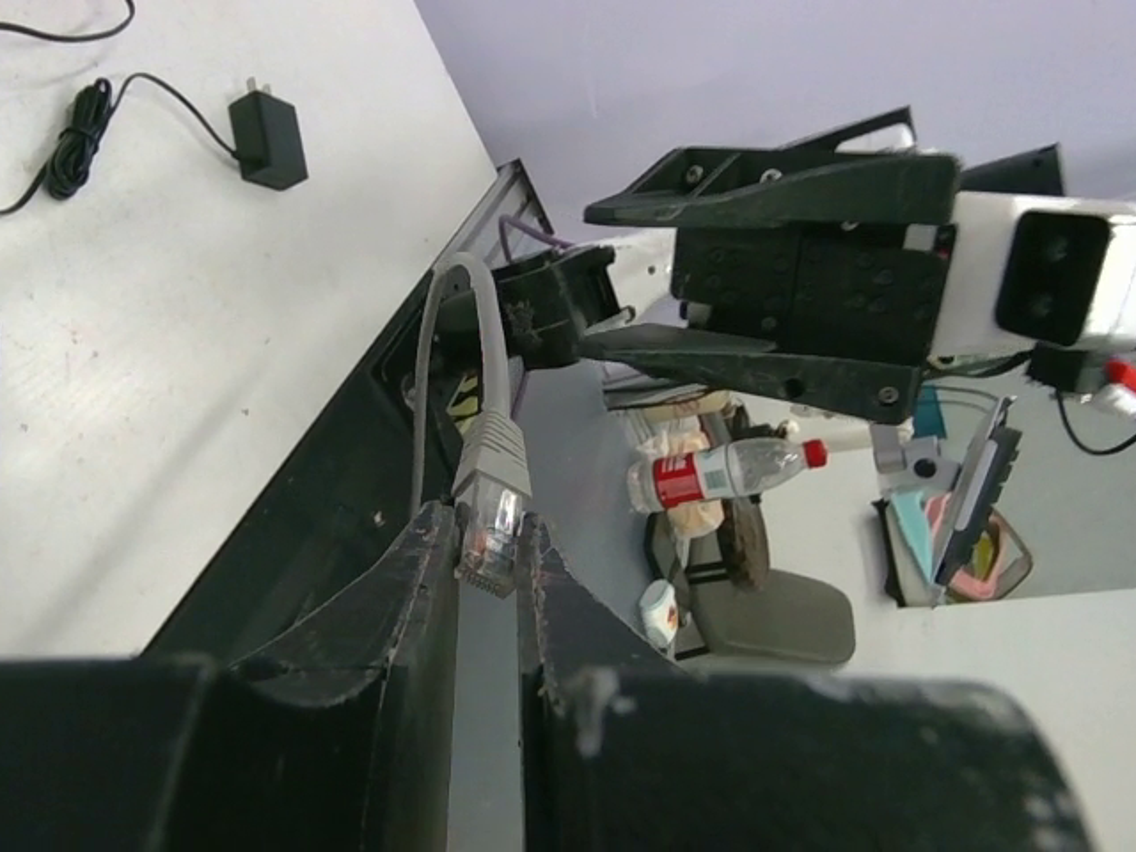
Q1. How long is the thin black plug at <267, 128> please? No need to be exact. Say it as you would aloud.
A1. Six centimetres.

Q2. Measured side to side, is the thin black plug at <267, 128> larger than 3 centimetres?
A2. Yes.

